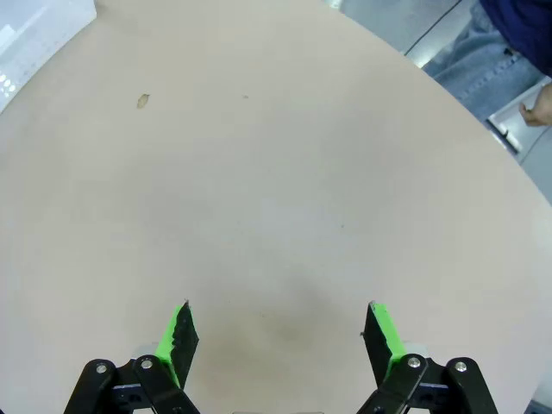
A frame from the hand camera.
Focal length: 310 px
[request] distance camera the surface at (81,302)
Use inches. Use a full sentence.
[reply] Measured from the camera, the surface at (81,302) is 8.8 in away.
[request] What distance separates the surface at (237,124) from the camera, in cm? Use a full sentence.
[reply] Along the camera's viewing axis, the surface at (237,124) is 26.9 cm out.
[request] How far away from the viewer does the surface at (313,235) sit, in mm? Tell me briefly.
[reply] The surface at (313,235) sits 261 mm from the camera.
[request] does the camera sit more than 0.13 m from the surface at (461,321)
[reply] Yep.
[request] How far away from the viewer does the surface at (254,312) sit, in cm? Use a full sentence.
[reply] Seen from the camera, the surface at (254,312) lies at a depth of 24.3 cm.
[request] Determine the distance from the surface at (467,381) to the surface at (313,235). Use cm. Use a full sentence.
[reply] The direct distance between the surface at (467,381) and the surface at (313,235) works out to 19.2 cm.
